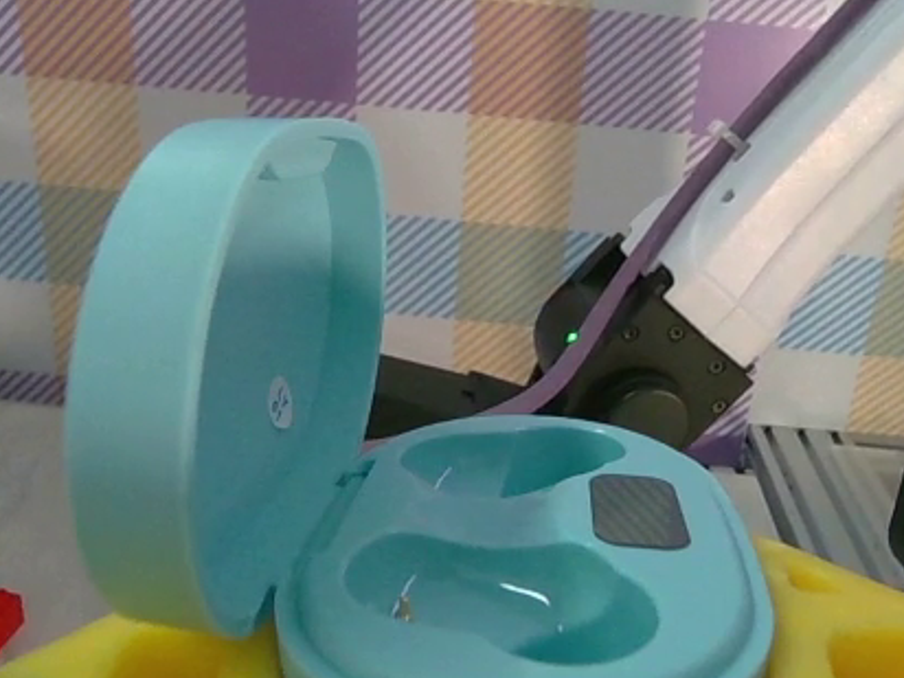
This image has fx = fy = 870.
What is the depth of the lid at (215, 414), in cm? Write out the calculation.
Actual span ≈ 3.6 cm
Opposite edges: (180, 627), (264, 120)
Apparent span = √((264 − 180)² + (627 − 120)²) = 514 px
Distance = focal length × actual span / apparent span = 870 × 3.6 / 514 = 6.1 cm
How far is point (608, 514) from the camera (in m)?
0.079
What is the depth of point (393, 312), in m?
0.739
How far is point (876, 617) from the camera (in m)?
0.070
